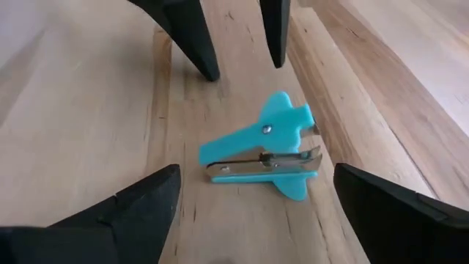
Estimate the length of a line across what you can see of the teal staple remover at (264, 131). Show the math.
Actual size ≈ 4.3 cm
Endpoints: (254, 182), (273, 94)
Size in the image = √((273 − 254)² + (182 − 94)²) = 90 px
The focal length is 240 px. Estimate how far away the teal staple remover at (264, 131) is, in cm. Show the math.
Distance from the camera = focal length × actual size ÷ size in the image = 240 × 4.3 ÷ 90 = 11.5 cm
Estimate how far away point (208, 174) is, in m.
0.121
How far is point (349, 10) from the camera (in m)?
0.229
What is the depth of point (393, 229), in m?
0.073
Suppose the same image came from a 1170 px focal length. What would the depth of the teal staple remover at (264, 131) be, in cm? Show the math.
Distance from the camera = focal length × actual size ÷ size in the image = 1170 × 4.3 ÷ 90 = 55.9 cm
